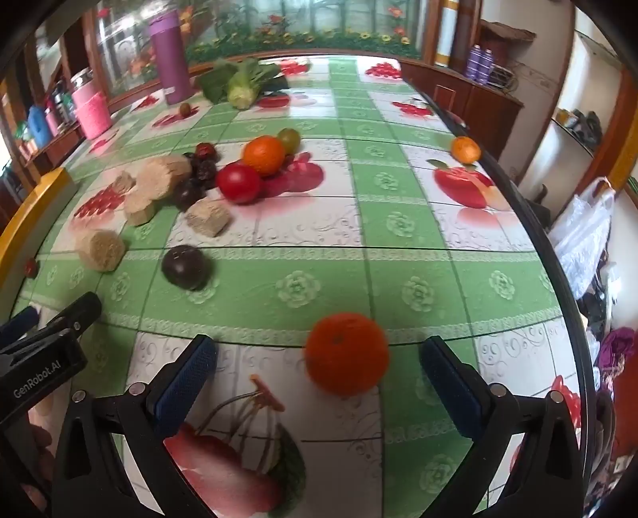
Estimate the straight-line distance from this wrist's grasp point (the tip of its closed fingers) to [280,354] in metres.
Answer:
0.03

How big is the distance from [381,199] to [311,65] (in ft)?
1.42

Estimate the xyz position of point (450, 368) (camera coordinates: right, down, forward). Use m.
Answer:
(0.051, 0.039, 0.077)

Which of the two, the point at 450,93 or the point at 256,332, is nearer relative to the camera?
the point at 256,332

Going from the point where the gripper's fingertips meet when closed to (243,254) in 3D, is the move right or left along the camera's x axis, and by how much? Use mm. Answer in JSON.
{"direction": "left", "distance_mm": 45}

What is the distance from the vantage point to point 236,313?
0.12 metres

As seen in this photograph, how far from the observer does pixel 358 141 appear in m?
0.22

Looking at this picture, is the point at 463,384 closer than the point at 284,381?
Yes

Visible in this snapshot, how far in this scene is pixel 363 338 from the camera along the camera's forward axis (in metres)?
0.09

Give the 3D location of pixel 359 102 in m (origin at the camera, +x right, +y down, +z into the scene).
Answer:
(0.062, -0.240, 0.297)

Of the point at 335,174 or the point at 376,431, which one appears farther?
the point at 335,174

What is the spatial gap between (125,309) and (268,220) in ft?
0.37

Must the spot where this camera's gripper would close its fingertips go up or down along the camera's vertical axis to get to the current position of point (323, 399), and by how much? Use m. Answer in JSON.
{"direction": "down", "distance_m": 0.023}

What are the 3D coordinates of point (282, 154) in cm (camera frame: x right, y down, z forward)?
(-2.6, -8.5, 17.2)

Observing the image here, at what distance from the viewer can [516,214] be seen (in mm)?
169

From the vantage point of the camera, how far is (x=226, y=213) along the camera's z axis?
147 mm

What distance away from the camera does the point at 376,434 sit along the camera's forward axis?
87mm

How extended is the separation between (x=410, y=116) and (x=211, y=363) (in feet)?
1.17

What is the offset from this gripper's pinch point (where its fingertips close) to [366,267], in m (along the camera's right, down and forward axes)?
(0.027, -0.036, 0.009)

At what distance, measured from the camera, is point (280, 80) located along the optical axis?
28.6 centimetres

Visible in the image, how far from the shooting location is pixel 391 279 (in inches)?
5.26

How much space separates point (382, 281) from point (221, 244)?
10.1 cm

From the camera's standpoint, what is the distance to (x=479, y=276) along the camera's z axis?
0.441 ft

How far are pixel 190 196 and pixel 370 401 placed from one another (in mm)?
169

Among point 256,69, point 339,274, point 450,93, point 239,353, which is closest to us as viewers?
point 239,353

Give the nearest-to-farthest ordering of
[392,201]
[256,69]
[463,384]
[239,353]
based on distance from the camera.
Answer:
1. [463,384]
2. [239,353]
3. [392,201]
4. [256,69]

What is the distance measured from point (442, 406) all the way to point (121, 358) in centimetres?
17.5
